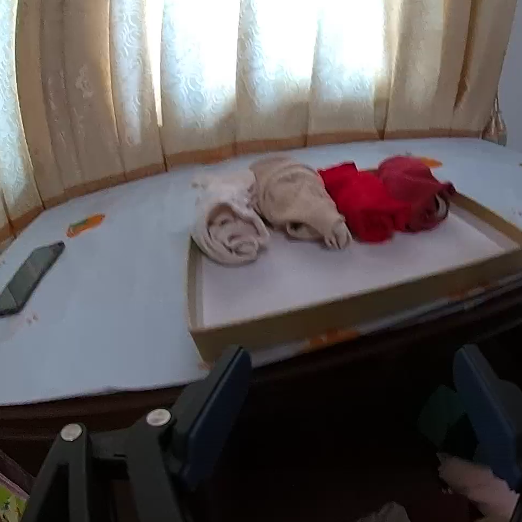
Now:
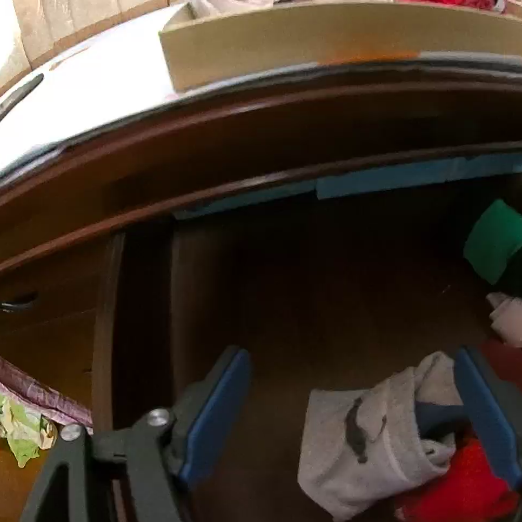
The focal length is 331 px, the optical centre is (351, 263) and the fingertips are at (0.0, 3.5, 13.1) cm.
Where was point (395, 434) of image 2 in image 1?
out of view
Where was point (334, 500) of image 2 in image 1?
out of view
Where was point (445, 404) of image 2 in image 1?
out of view
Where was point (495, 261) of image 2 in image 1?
[439, 430]
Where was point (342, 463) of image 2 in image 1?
out of view
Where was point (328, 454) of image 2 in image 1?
out of view
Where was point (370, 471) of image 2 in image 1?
out of view
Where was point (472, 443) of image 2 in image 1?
out of view
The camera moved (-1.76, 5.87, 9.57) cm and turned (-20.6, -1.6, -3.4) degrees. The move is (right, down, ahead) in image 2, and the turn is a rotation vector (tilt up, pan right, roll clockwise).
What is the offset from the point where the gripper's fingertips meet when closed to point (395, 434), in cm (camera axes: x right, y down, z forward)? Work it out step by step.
Match in image 1: out of view, so can't triangulate
Depth by eye ≈ 13.2 cm
Right of the camera ≈ 2.0 cm
Down from the camera ≈ 7.6 cm
Offset = (right, down, depth) - fingertips = (2.0, 7.6, 13.2) - (0.0, 3.5, 13.1) = (2.0, 4.1, 0.1) cm
If I closed now, would that point be between the fingertips? no
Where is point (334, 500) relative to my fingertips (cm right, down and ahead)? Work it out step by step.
Match in image 1: out of view, so can't triangulate
Depth by eye ≈ 13.3 cm
Right of the camera ≈ -0.8 cm
Down from the camera ≈ 11.7 cm
Offset = (right, down, depth) - fingertips = (-0.8, 11.7, 13.3) - (0.0, 3.5, 13.1) = (-0.8, 8.2, 0.2) cm
If I closed now, would that point be between the fingertips? no
